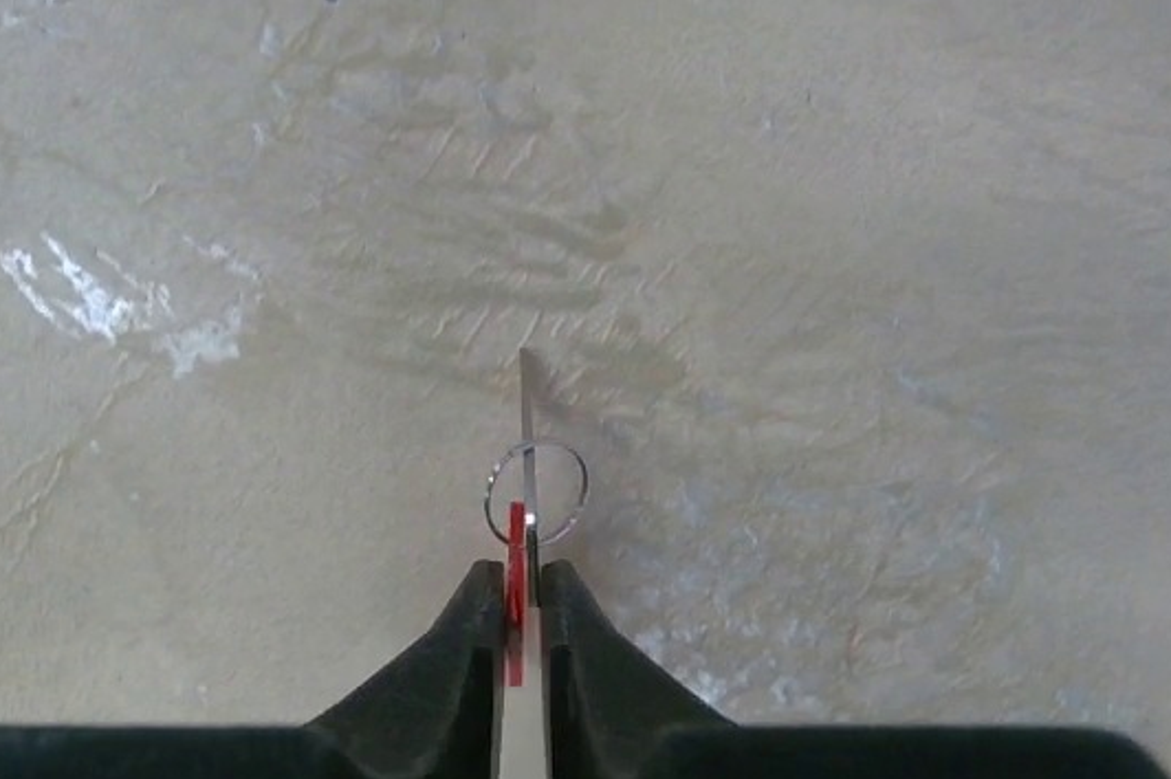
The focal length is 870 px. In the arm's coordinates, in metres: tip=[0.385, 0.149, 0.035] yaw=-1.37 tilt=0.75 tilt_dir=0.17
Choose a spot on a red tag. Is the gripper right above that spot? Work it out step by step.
Red tag: at (518, 549)
Going straight down, the gripper lands at: (522, 566)
Gap right in the picture ≈ 0.000 m
Gap up in the picture ≈ 0.003 m
Picture right, in the arm's axes = (cos(yaw), sin(yaw)) = (cos(-1.37), sin(-1.37)) = (0.199, -0.980)
Picture up, in the arm's axes = (-sin(yaw), cos(yaw)) = (0.980, 0.199)
Move = gap right × picture right + gap up × picture up = 0.000 × (0.199, -0.980) + 0.003 × (0.980, 0.199) = (0.003, 0.001) m
New position = tip + move = (0.385, 0.149) + (0.003, 0.001) = (0.388, 0.150) m
Distance to move = √(0.003² + 0.001²) = 0.003 m
Lined up (within 0.02 m)? 0.003 < 0.02, so yes
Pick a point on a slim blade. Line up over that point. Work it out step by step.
Slim blade: at (527, 403)
Going straight down, the gripper lands at: (522, 566)
Gap right in the picture ≈ 0.002 m
Gap up in the picture ≈ 0.028 m
Picture right, in the arm's axes = (cos(yaw), sin(yaw)) = (cos(-1.37), sin(-1.37)) = (0.199, -0.980)
Picture up, in the arm's axes = (-sin(yaw), cos(yaw)) = (0.980, 0.199)
Move = gap right × picture right + gap up × picture up = 0.002 × (0.199, -0.980) + 0.028 × (0.980, 0.199) = (0.028, 0.004) m
New position = tip + move = (0.385, 0.149) + (0.028, 0.004) = (0.413, 0.153) m
Distance to move = √(0.028² + 0.004²) = 0.028 m
Lined up before the move (within 0.02 m)? 0.028 ≥ 0.02, so no
